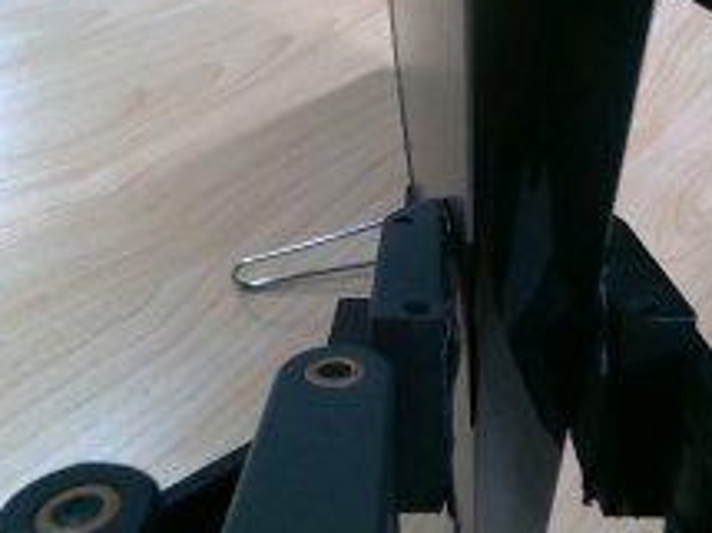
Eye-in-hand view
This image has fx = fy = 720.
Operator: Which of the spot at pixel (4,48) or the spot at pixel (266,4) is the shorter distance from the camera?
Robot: The spot at pixel (4,48)
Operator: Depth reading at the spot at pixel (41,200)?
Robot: 11.1 inches
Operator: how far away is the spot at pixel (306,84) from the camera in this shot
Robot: 14.2 inches
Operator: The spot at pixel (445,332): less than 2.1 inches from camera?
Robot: No
